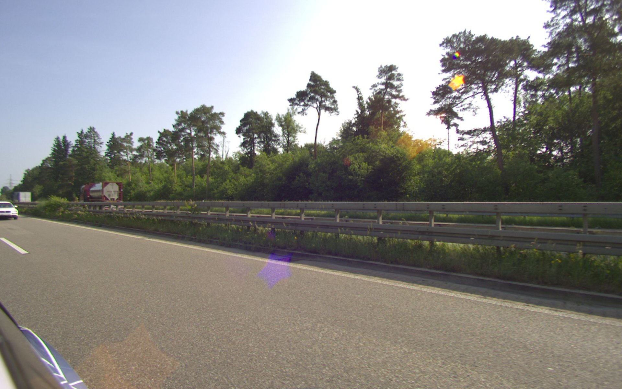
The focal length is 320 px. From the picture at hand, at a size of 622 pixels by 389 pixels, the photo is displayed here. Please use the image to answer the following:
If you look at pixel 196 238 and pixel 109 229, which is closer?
pixel 196 238

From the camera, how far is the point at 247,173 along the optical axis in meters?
58.4

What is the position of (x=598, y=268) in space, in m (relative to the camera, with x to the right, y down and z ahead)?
(4.61, 1.14, 5.09)

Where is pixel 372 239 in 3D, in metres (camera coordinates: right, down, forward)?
(1.73, 1.18, 8.46)

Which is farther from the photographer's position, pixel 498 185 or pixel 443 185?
pixel 443 185

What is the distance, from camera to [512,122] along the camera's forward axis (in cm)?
3424

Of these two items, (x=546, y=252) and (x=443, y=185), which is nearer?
(x=546, y=252)

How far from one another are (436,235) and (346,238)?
2465 millimetres

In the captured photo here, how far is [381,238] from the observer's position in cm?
864

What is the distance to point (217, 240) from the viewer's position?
35.7ft

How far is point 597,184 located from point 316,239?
3350 cm

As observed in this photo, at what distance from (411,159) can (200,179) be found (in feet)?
165

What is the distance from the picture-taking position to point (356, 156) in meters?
38.3

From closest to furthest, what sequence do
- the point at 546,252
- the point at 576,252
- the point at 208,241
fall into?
the point at 546,252
the point at 576,252
the point at 208,241

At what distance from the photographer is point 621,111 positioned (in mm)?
36713

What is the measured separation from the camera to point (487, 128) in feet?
105

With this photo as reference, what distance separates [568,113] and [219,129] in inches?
2092

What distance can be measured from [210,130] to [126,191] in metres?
19.5

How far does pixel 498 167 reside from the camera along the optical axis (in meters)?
35.3

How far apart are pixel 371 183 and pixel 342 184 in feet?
12.6

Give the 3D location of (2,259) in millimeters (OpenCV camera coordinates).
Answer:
(-7823, 1654, 8322)

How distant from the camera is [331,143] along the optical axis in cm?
4752

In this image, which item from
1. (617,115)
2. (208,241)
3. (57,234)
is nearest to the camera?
(208,241)
